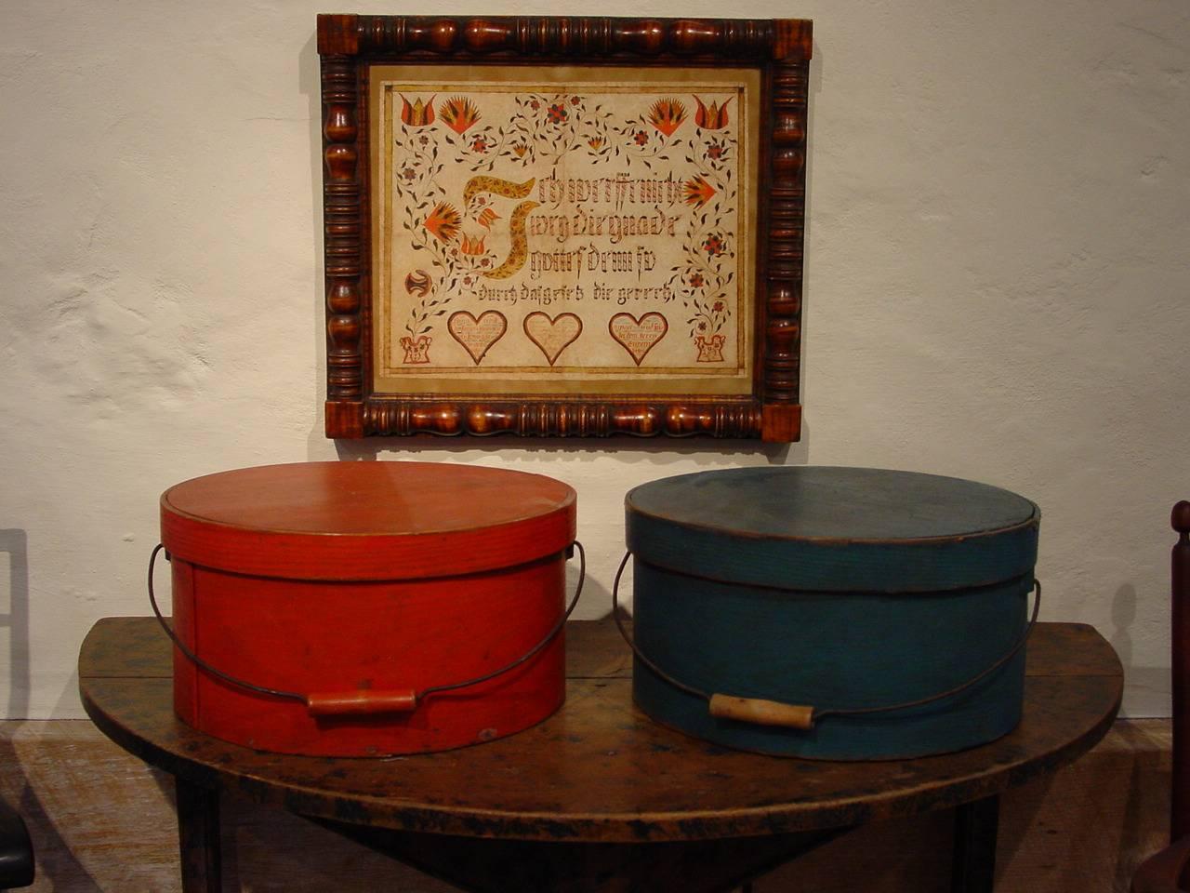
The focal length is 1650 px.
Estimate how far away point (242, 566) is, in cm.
142.3
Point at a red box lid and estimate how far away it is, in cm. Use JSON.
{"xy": [364, 519], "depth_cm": 145.9}
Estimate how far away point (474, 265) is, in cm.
187.3
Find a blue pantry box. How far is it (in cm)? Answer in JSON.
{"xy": [832, 610], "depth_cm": 140.8}
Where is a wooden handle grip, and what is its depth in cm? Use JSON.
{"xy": [761, 711], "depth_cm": 141.6}
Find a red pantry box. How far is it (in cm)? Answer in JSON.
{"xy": [368, 605], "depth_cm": 141.3}
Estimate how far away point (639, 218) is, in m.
1.872
